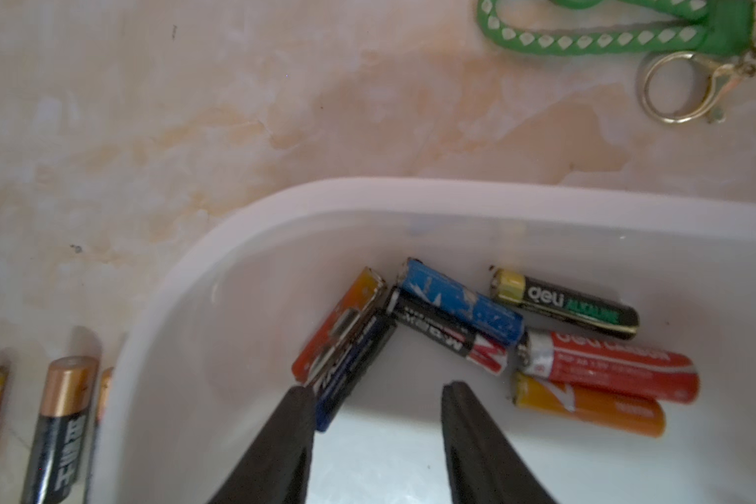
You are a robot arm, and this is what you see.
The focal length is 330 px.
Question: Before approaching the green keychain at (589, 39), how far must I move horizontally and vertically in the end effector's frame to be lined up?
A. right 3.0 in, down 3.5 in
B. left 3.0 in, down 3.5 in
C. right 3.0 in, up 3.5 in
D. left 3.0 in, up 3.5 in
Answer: C.

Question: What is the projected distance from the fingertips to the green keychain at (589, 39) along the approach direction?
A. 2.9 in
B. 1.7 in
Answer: A.

